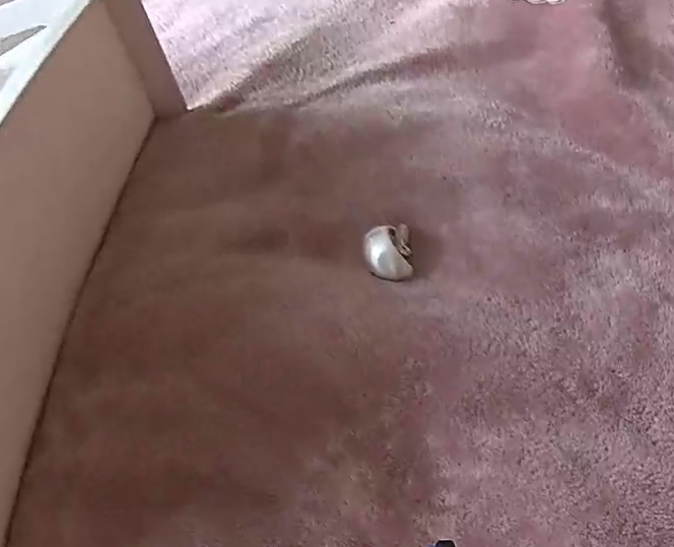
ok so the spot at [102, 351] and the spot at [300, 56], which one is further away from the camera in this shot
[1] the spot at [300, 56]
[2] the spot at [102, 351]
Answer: [1] the spot at [300, 56]
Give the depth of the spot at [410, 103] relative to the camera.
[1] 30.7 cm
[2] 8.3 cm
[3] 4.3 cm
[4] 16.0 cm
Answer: [1] 30.7 cm
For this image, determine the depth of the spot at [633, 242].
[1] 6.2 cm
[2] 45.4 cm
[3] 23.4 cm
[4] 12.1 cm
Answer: [3] 23.4 cm
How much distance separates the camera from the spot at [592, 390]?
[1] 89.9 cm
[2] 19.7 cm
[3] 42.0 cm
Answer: [2] 19.7 cm
